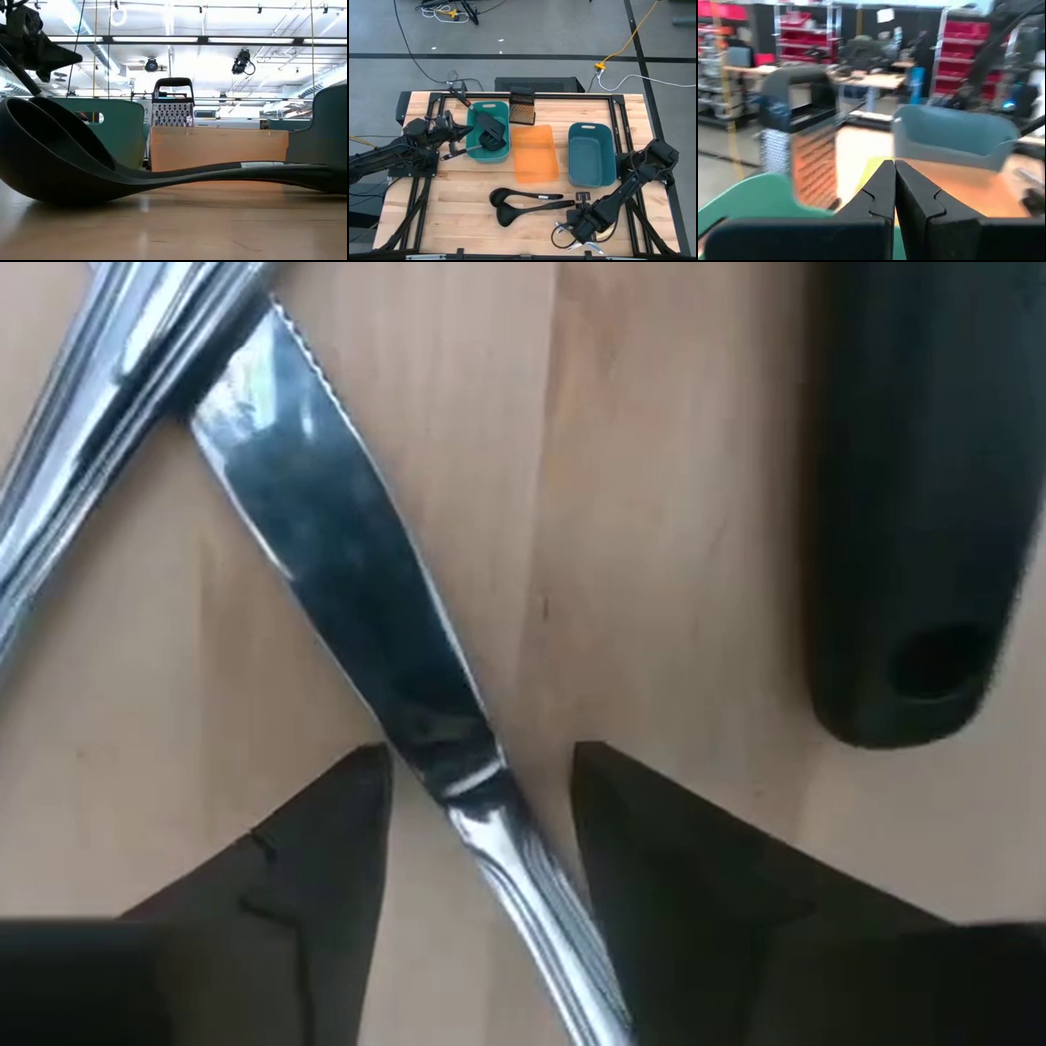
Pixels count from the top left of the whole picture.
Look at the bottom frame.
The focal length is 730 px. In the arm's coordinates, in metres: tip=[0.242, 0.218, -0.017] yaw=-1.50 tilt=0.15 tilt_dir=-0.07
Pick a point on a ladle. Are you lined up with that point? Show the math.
Ladle: at (932, 486)
Spot straight below the gripper: (492, 767)
Offset right in the picture ≈ 0.050 m
Offset up in the picture ≈ 0.042 m
Picture right, in the arm's axes = (cos(yaw), sin(yaw)) = (cos(-1.50), sin(-1.50)) = (0.071, -0.997)
Picture up, in the arm's axes = (-sin(yaw), cos(yaw)) = (0.997, 0.071)
Move = offset right * picture right + offset up * picture up = 0.050 * (0.071, -0.997) + 0.042 * (0.997, 0.071) = (0.045, -0.047) m
Target = tip + move = (0.242, 0.218) + (0.045, -0.047) = (0.287, 0.171) m
Distance to move = sqrt(0.045^2 + (-0.047)^2) = 0.065 m
Lined up (within 0.02 m)? 0.065 >= 0.02, so no
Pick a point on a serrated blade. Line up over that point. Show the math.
Serrated blade: at (361, 624)
Spot straight below the gripper: (492, 767)
Offset right in the picture ≈ -0.018 m
Offset up in the picture ≈ 0.024 m
Picture right, in the arm's axes = (cos(yaw), sin(yaw)) = (cos(-1.50), sin(-1.50)) = (0.071, -0.997)
Picture up, in the arm's axes = (-sin(yaw), cos(yaw)) = (0.997, 0.071)
Move = offset right * picture right + offset up * picture up = -0.018 * (0.071, -0.997) + 0.024 * (0.997, 0.071) = (0.023, 0.020) m
Target = tip + move = (0.242, 0.218) + (0.023, 0.020) = (0.265, 0.238) m
Distance to move = sqrt(0.023^2 + 0.020^2) = 0.030 m
Lined up before the move (within 0.02 m)? 0.030 >= 0.02, so no
